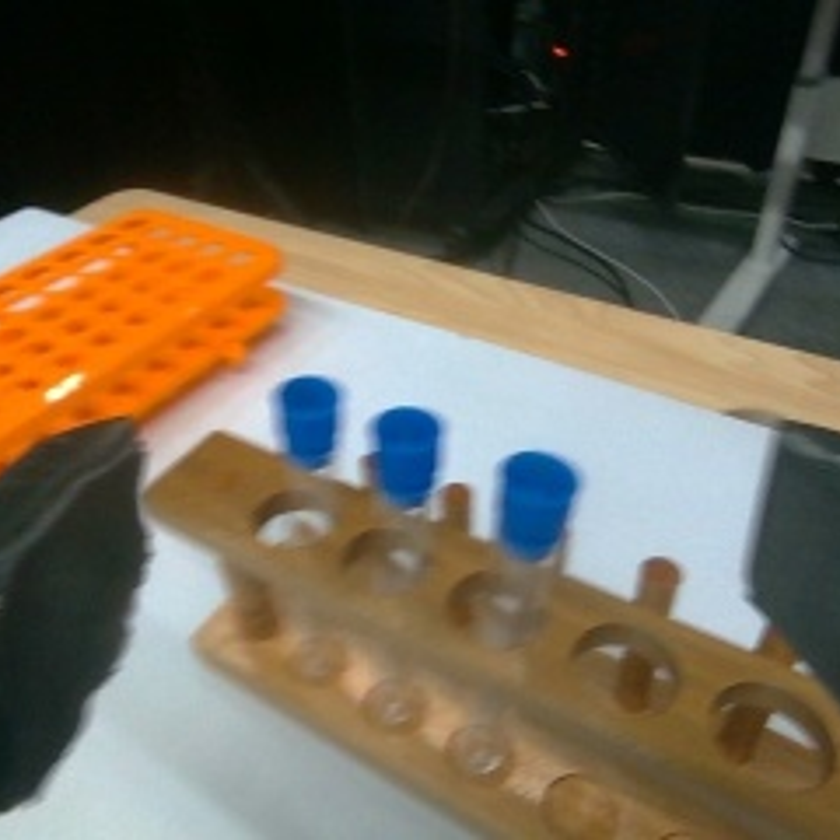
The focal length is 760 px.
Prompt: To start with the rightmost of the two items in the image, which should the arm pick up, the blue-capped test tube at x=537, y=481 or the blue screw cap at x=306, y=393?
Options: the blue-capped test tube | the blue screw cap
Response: the blue-capped test tube

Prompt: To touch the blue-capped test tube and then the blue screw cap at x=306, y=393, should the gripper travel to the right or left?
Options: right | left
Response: left

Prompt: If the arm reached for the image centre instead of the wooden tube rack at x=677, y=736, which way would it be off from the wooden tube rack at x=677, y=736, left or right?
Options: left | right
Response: left

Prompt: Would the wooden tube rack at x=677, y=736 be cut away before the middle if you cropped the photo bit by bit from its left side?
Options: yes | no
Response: no

